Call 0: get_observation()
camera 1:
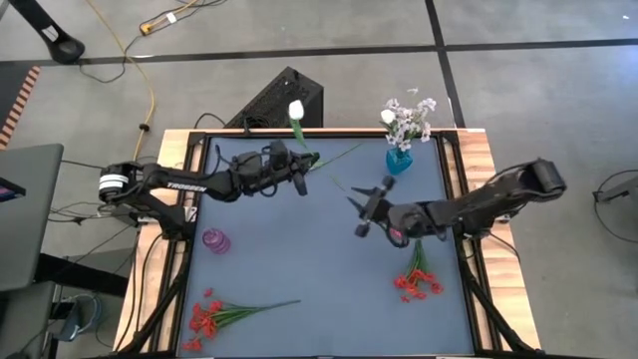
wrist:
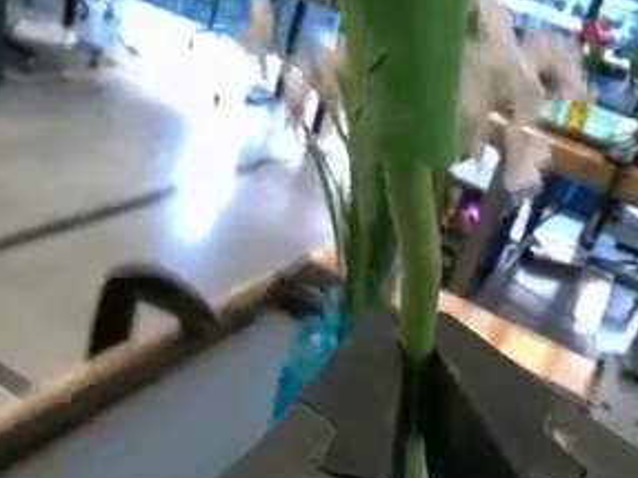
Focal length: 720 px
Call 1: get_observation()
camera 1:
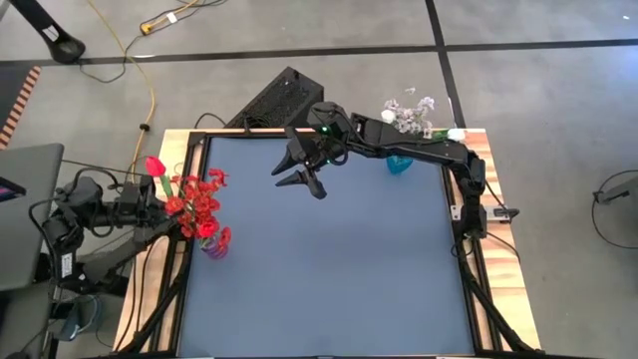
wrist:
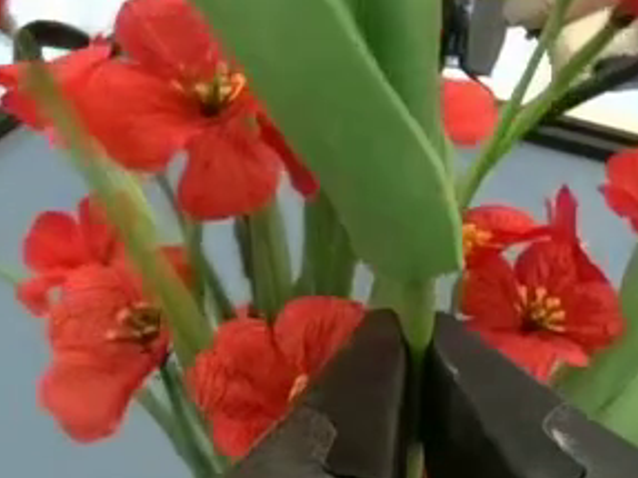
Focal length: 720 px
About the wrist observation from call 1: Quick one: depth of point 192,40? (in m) 0.12
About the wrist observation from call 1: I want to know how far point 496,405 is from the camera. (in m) 0.07
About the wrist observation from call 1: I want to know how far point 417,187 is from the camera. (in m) 0.09
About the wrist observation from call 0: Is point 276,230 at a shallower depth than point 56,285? no
